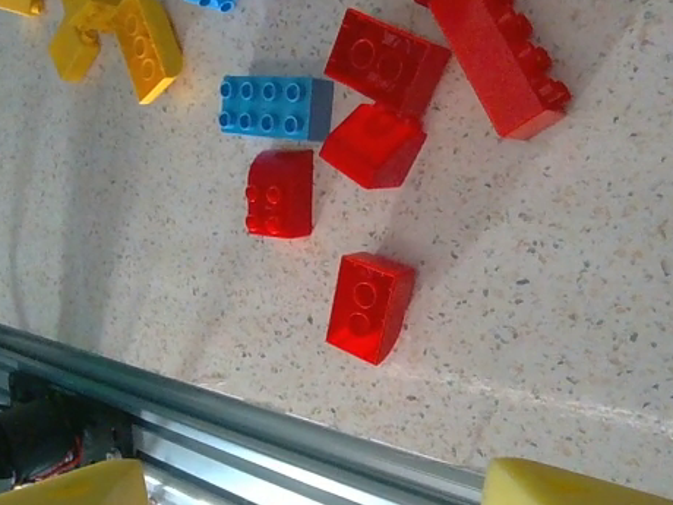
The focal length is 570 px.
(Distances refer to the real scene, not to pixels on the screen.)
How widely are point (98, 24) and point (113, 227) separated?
0.477ft

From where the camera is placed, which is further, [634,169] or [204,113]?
[204,113]

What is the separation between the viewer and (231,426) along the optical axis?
39.3 cm

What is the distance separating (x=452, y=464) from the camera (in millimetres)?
288

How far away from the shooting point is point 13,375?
559 mm

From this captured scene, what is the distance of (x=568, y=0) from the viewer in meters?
0.23

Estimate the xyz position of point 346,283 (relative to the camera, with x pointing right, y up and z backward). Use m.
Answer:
(0.004, -0.015, -0.284)

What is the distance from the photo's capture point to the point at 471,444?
0.919 ft

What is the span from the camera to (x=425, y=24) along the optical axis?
0.882ft

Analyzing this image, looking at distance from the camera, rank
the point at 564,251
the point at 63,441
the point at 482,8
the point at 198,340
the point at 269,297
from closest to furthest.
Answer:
the point at 482,8 < the point at 564,251 < the point at 269,297 < the point at 198,340 < the point at 63,441

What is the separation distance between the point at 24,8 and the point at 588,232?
44.3 cm

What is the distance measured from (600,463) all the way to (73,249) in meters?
0.41

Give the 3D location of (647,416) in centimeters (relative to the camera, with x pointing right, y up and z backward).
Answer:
(12.5, -6.6, -23.4)

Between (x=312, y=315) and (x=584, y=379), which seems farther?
(x=312, y=315)

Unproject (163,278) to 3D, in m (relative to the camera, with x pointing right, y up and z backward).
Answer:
(-0.125, -0.019, -0.405)

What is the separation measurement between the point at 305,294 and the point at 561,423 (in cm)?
14.9

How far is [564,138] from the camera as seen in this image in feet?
0.79

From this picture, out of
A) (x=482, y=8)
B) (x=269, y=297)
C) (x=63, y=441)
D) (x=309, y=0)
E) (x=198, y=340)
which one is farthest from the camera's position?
(x=63, y=441)

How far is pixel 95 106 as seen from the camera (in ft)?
1.40

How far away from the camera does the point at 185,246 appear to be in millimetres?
387

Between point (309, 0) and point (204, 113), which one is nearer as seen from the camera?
point (309, 0)

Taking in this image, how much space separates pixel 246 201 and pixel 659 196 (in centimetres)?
21.7

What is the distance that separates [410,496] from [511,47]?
22.9cm
